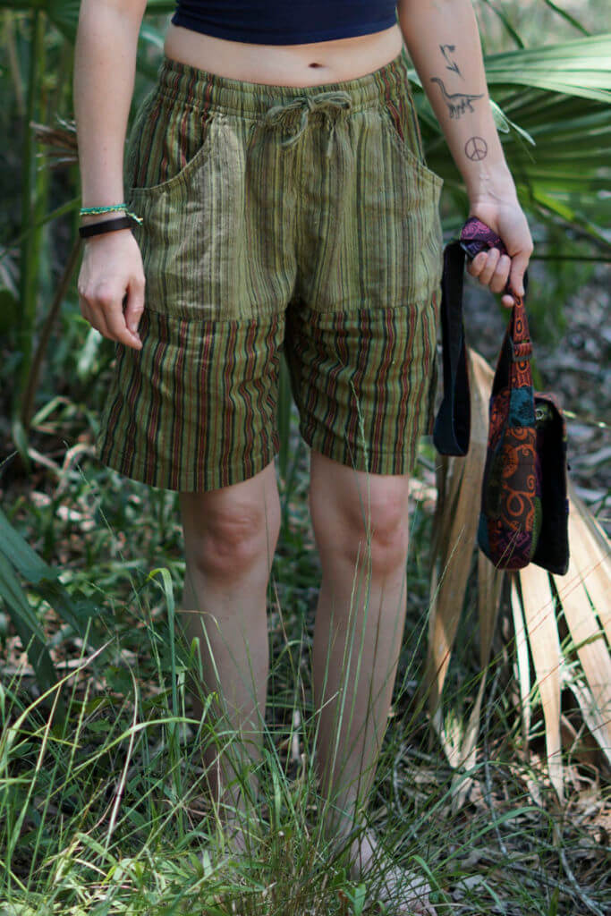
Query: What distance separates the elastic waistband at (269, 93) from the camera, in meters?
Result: The elastic waistband at (269, 93) sits about 1.785 meters away.
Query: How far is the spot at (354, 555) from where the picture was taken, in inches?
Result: 77.8 inches, roughly.
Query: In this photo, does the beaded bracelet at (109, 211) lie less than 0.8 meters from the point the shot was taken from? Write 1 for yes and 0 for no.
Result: 0
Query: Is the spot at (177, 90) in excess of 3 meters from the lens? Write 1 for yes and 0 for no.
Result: 0
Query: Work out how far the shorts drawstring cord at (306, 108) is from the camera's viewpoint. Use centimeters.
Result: Approximately 176.7 centimeters.
